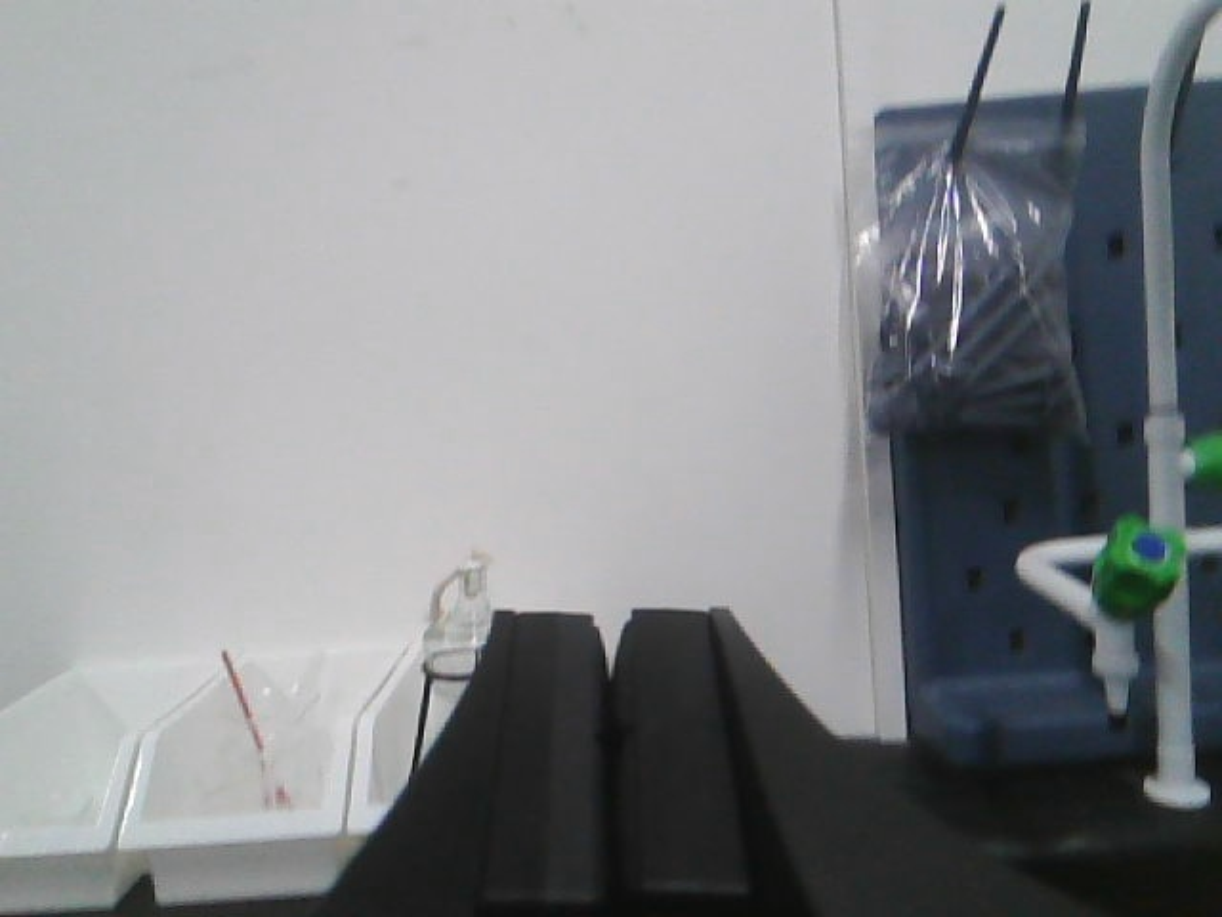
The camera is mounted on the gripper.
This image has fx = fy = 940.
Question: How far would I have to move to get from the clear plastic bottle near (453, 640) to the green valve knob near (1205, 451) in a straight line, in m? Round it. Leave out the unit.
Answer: 0.58

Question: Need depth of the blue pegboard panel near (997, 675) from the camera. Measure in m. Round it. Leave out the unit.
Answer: 0.84

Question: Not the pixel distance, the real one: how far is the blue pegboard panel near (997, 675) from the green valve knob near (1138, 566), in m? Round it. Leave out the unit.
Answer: 0.36

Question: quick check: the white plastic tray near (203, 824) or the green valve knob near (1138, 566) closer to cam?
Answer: green valve knob

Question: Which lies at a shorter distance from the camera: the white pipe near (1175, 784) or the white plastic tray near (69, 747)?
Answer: white pipe

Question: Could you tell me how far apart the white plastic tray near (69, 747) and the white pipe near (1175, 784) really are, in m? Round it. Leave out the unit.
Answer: 0.90

